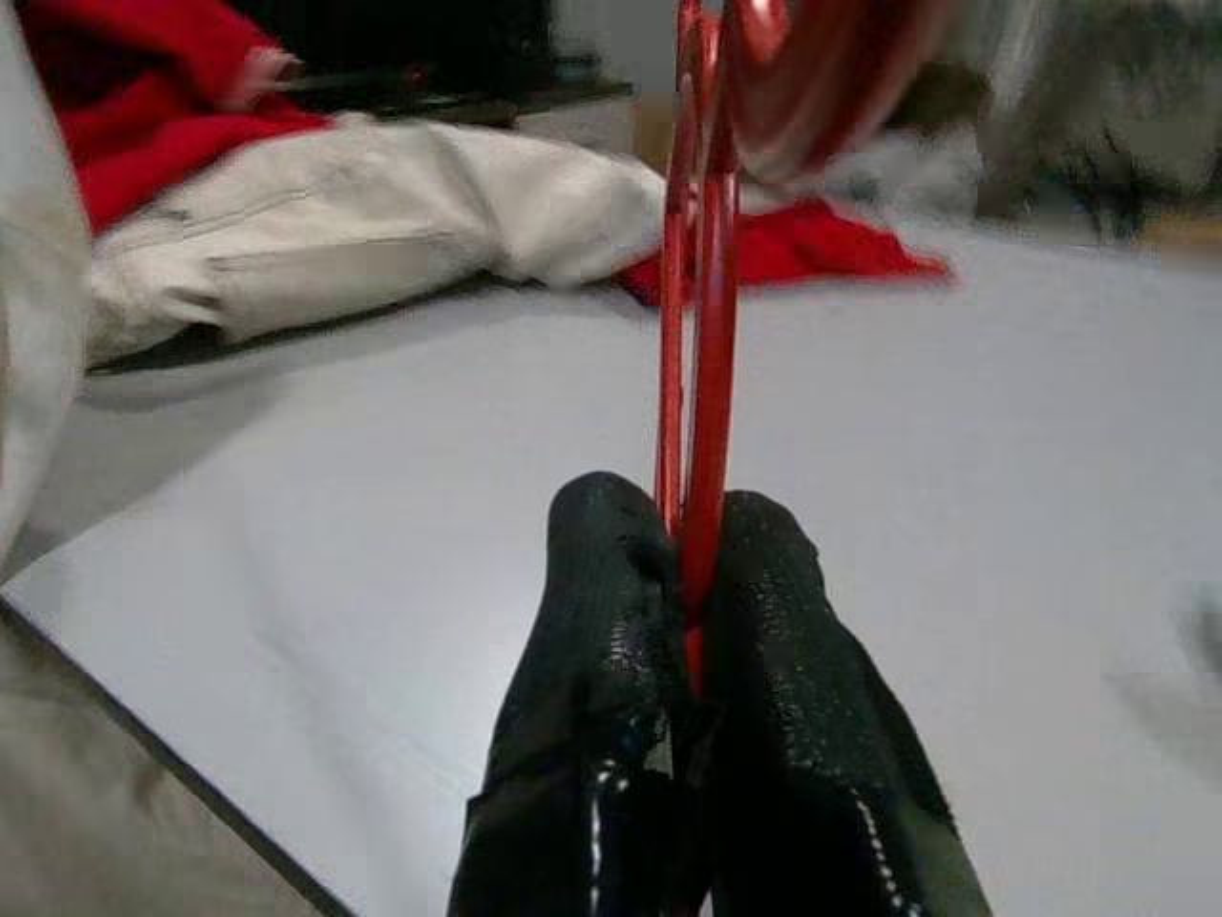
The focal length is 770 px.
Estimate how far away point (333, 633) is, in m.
0.232
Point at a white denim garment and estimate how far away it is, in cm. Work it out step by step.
Location: (354, 218)
Edges: (350, 120), (381, 304)
Apparent size = sqrt((381 - 350)^2 + (304 - 120)^2) = 187 px
Actual size ≈ 11.1 cm
Depth = focal length * actual size / apparent size = 770 * 11.1 / 187 = 45.7 cm
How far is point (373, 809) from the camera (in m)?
0.184
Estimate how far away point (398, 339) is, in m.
0.415
